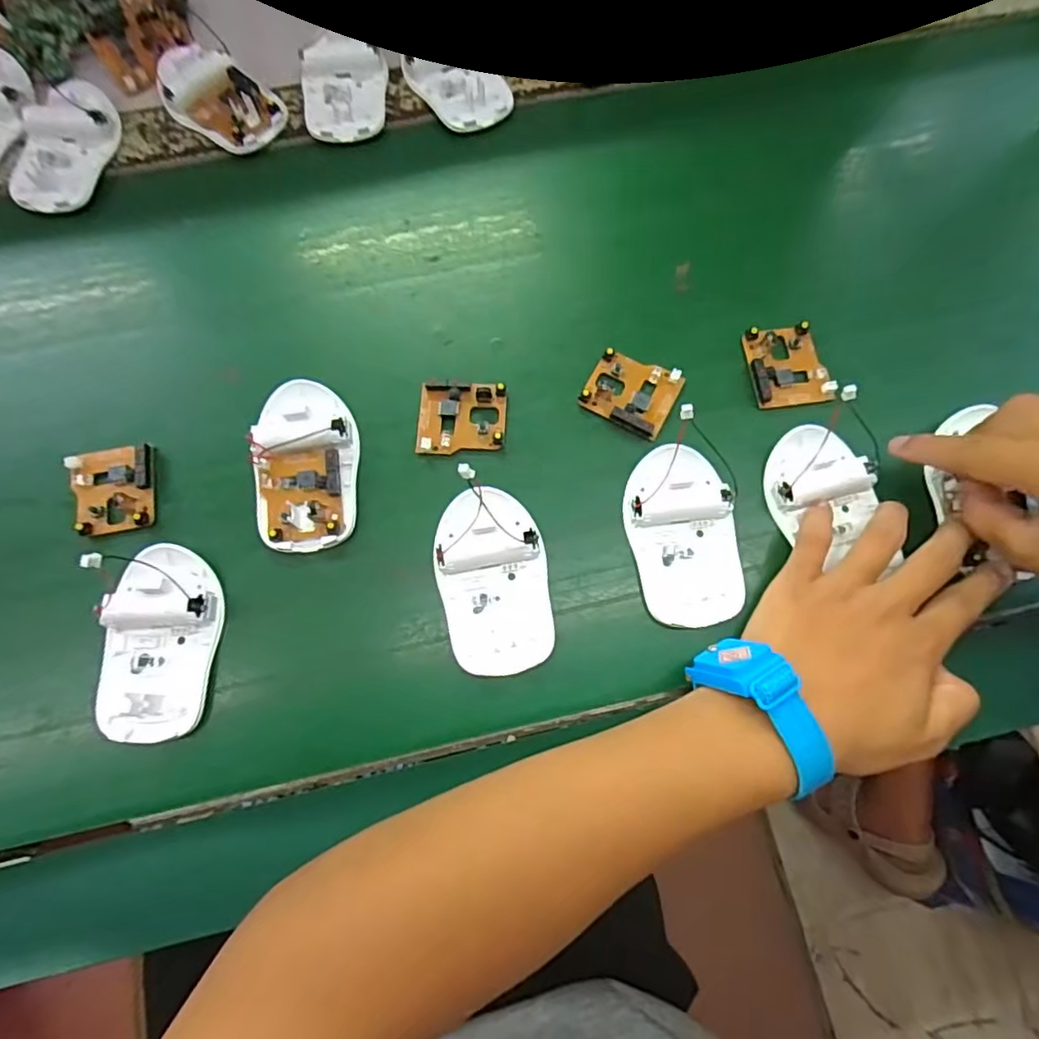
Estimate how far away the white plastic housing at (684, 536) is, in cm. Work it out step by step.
Endpoints: (667, 443), (695, 628)
True size ≈ 10.1 cm
Size in pixels = √((695 - 667)² + (628 - 443)²) = 187 px
Focal length ≈ 600 px
Depth = focal length · true size / size in pixels = 600 · 10.1 / 187 = 32.4 cm
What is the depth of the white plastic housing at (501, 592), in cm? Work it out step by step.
Endpoints: (475, 483), (498, 678)
True size ≈ 10.3 cm
Size in pixels = √((498 - 475)² + (678 - 483)²) = 196 px
Depth = focal length · true size / size in pixels = 600 · 10.3 / 196 = 31.5 cm
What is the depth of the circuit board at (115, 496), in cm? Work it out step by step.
Endpoints: (70, 489), (155, 476)
True size ≈ 4.8 cm
Size in pixels = √((155 - 70)² + (489 - 476)²) = 86 px
Depth = focal length · true size / size in pixels = 600 · 4.8 / 86 = 33.5 cm
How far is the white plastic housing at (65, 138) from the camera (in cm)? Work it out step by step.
Endpoints: (65, 81), (64, 214)
True size ≈ 8.7 cm
Size in pixels = √((65 - 64)² + (214 - 81)²) = 133 px
Depth = focal length · true size / size in pixels = 600 · 8.7 / 133 = 39.2 cm
